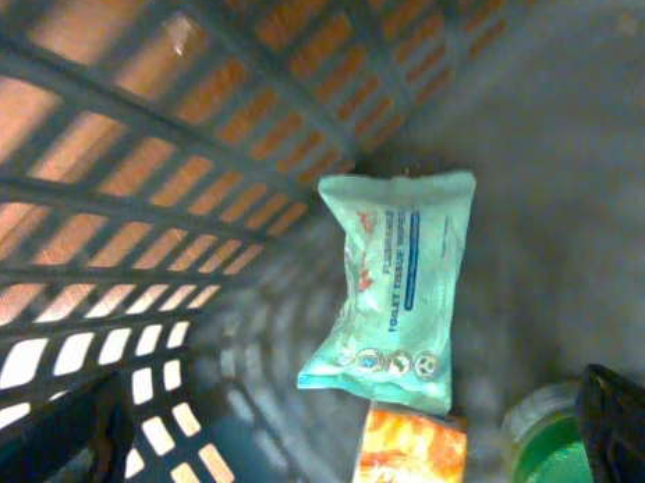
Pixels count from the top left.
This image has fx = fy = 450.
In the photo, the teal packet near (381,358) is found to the right of the gripper.
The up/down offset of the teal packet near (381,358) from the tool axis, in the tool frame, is 8 centimetres down.
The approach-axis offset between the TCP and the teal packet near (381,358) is 10 centimetres.
